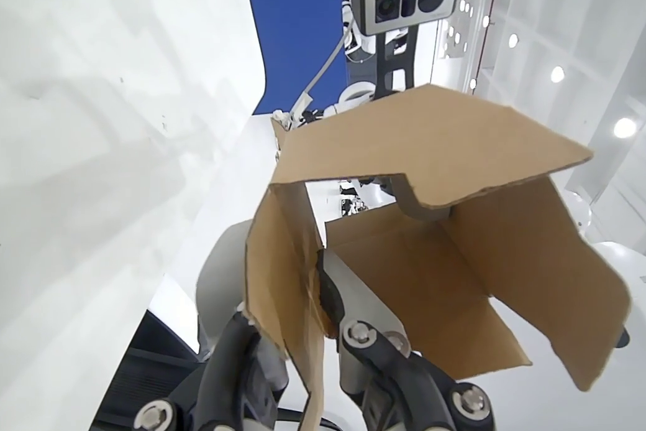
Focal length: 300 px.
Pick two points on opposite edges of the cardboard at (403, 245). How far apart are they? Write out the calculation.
Physical size ≈ 9.5 cm
Edges: (246, 257), (577, 232)
Apparent size = √((577 - 246)² + (257 - 232)²) = 332 px
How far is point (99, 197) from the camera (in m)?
0.205
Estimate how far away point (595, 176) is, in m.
4.659
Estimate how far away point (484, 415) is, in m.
0.069
